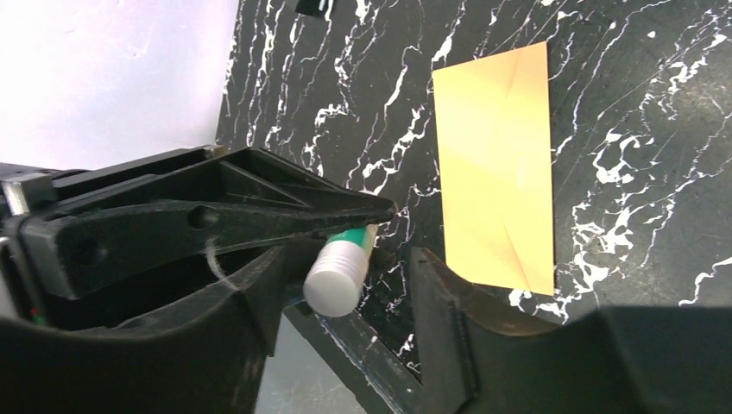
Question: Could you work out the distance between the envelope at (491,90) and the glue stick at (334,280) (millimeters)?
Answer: about 281 millimeters

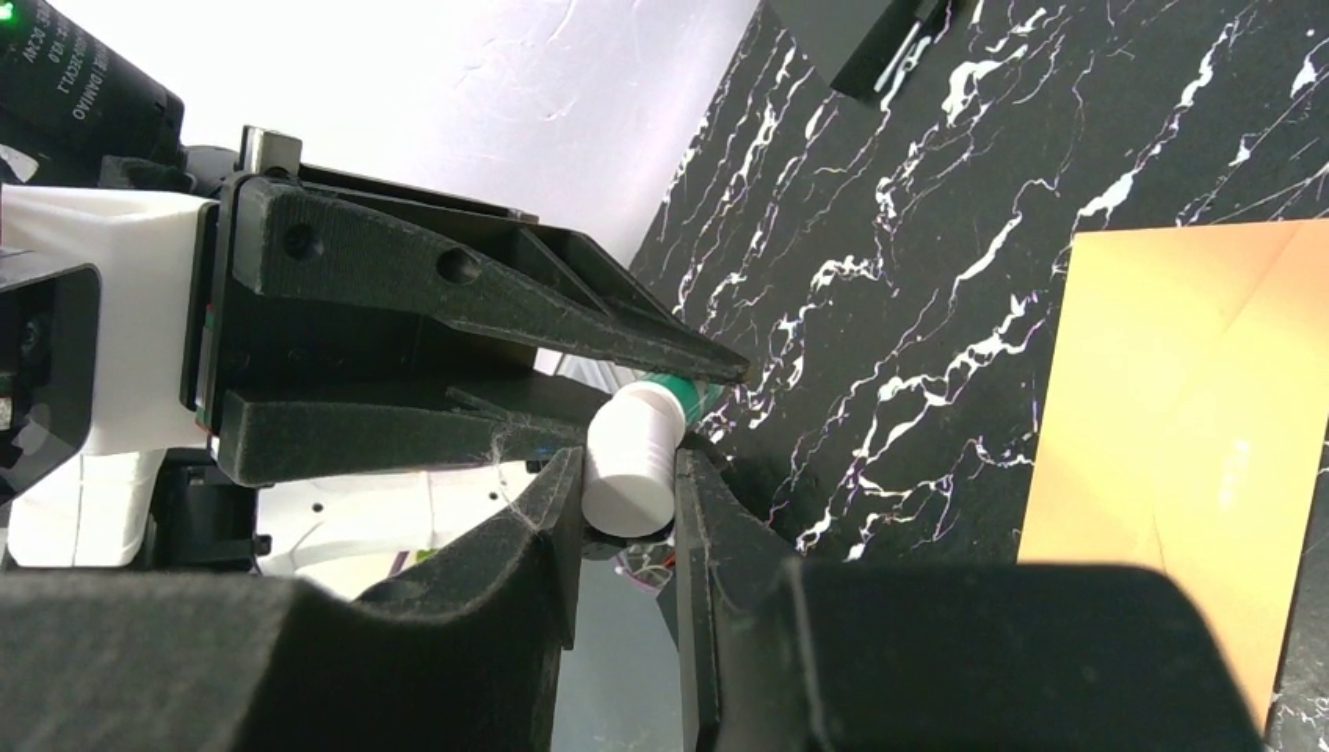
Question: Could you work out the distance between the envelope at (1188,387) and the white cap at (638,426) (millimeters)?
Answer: about 292 millimeters

